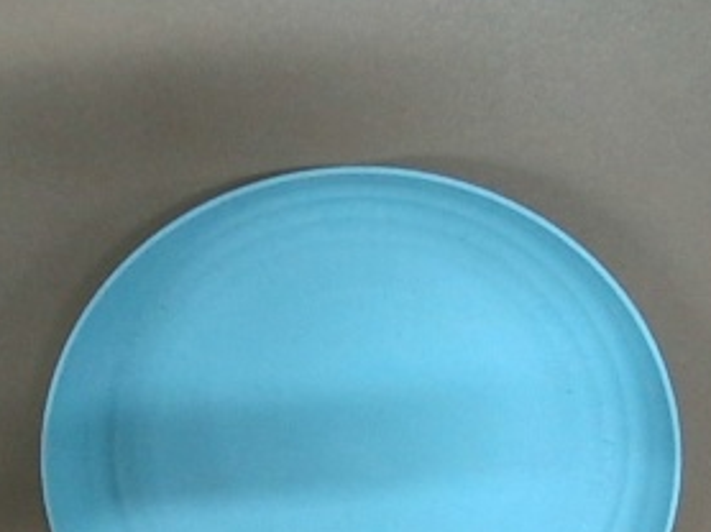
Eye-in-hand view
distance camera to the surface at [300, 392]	31.7 cm
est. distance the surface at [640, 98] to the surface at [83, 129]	16.5 cm
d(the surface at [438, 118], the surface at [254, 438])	11.6 cm
